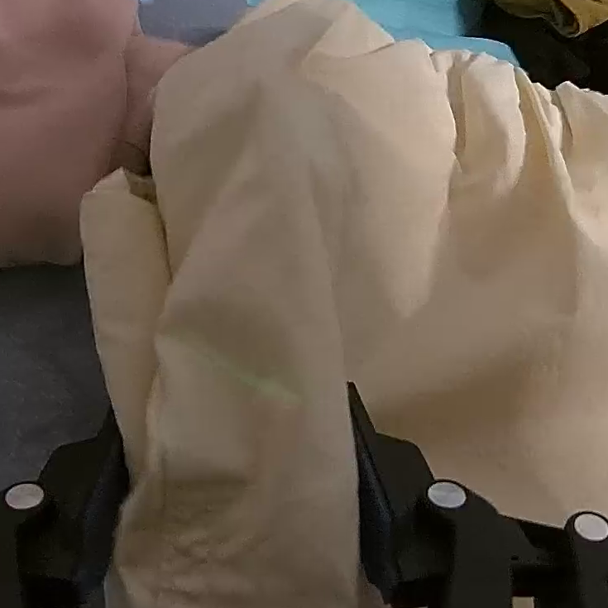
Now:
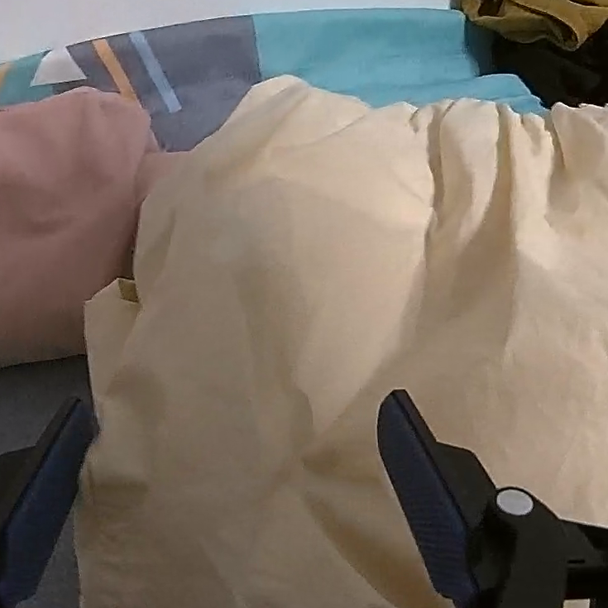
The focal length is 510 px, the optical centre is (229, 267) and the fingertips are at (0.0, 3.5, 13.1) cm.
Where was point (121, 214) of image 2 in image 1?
[113, 100]
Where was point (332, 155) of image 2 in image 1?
[371, 76]
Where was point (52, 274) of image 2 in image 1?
[22, 160]
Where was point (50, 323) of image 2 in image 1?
[15, 220]
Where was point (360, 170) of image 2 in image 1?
[396, 98]
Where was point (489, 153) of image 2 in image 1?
[515, 114]
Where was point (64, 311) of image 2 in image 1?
[35, 206]
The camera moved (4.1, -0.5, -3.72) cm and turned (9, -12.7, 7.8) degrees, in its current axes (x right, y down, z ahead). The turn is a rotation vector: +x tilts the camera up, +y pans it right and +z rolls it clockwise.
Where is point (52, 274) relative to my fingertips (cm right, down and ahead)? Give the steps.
Same point in image 1: (22, 160)
Lens distortion: large, but it has little effect on this depth
Without the rotation = (22, 160) rotated by (-9, 12.7, -7.8) degrees = (141, 265)
Disparity in x = 141 - 52 = 89 px
Pixels from centre = 141 - 229 = -88 px
Depth = (focal length × move right - pixels from centre × move ahead) / disparity = (510 × 4.1 - (-88) × (-3.72)) / 89 = (2091 - 327.36) / 89 = 1763.64 / 89 = 19.8 cm
Right of the camera ≈ -7.2 cm
Down from the camera ≈ 0.3 cm
Offset = (right, down, depth) - fingertips = (-7.2, 0.3, 19.8) - (0.0, 3.5, 13.1) = (-7.2, -3.2, 6.7) cm
Is that point where the fingertips would close? no
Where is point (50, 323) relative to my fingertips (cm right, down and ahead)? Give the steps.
Same point in image 1: (15, 220)
Lens distortion: large, but it has little effect on this depth
Without the rotation = (15, 220) rotated by (-9, 12.7, -7.8) degrees = (139, 321)
Disparity in x = 139 - 50 = 89 px
Pixels from centre = 139 - 229 = -90 px
Depth = (focal length × move right - pixels from centre × move ahead) / disparity = (510 × 4.1 - (-90) × (-3.72)) / 89 = (2091 - 334.8) / 89 = 1756.2 / 89 = 19.7 cm
Right of the camera ≈ -7.3 cm
Down from the camera ≈ 2.3 cm
Offset = (right, down, depth) - fingertips = (-7.3, 2.3, 19.7) - (0.0, 3.5, 13.1) = (-7.3, -1.2, 6.6) cm
Is that point where the fingertips would close? no
